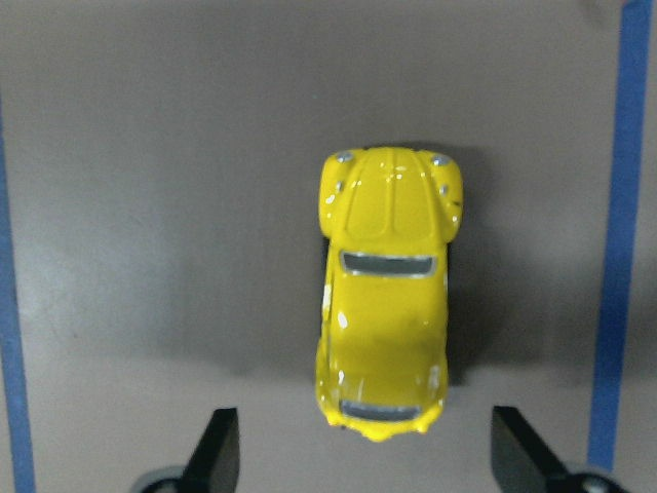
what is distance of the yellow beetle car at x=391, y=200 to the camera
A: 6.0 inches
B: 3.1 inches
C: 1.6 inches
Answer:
A
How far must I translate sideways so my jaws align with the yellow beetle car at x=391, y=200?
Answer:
right: 0.3 inches
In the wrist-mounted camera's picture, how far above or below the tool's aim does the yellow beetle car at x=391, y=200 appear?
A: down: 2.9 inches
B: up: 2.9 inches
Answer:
B
